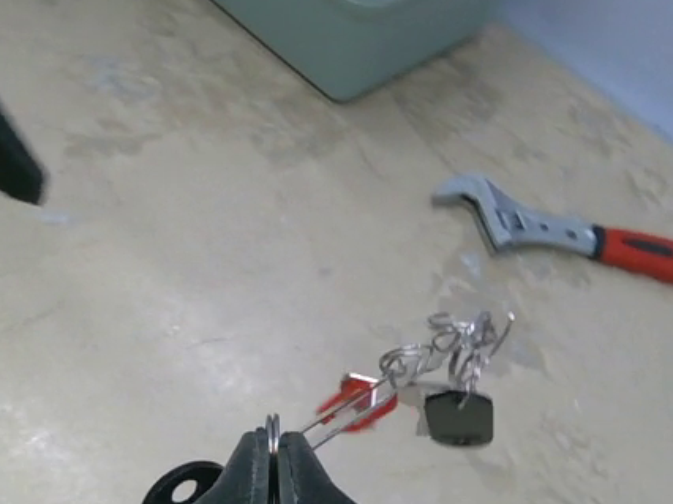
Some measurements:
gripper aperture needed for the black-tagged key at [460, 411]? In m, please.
around 0.042 m
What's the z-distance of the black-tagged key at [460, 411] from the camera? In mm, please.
around 430 mm
